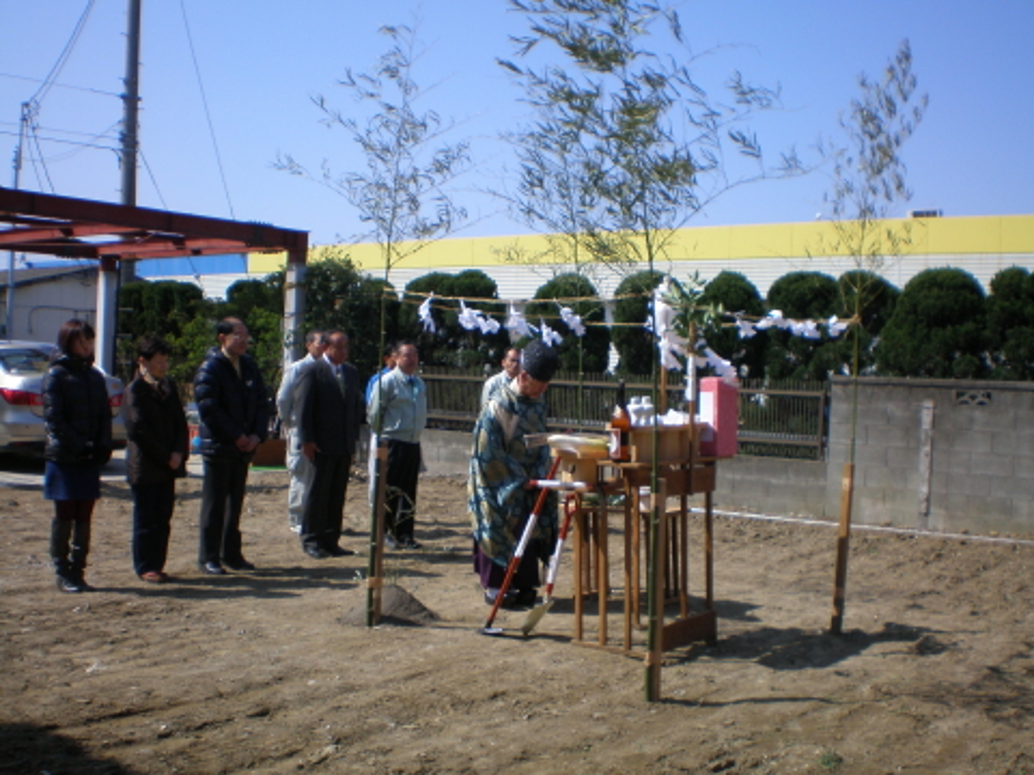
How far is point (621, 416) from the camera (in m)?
4.939
